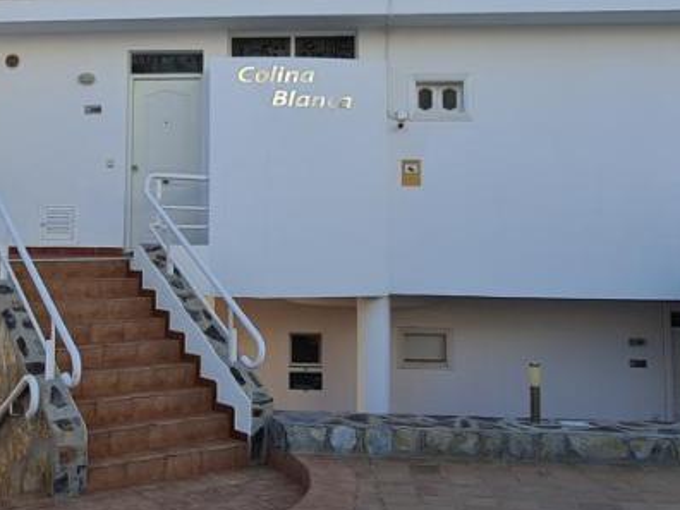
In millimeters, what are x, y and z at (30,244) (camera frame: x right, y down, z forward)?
(-3478, -112, 9676)

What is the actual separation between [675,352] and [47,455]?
26.0ft

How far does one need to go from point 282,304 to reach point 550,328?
3.15 metres

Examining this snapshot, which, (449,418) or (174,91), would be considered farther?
(174,91)

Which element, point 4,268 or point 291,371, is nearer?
point 4,268

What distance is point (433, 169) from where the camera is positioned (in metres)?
10.00

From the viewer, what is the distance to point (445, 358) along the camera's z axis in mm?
11304

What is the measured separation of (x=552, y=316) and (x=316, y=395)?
292 centimetres

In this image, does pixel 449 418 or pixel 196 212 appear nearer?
pixel 449 418

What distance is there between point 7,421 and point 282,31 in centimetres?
538

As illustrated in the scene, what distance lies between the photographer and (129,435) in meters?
6.41

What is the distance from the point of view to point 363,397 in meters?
10.1

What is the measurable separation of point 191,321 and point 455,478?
8.32 feet

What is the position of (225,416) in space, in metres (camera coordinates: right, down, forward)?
(-0.93, 1.23, 7.09)

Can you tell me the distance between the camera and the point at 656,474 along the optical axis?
6690mm

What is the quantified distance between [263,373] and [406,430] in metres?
4.45

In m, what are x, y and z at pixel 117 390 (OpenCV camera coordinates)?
(-1.73, 1.02, 6.83)

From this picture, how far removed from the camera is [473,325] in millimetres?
11253

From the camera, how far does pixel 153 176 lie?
27.9 feet

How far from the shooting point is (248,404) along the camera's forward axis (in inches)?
272

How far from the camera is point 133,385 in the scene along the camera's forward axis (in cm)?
697
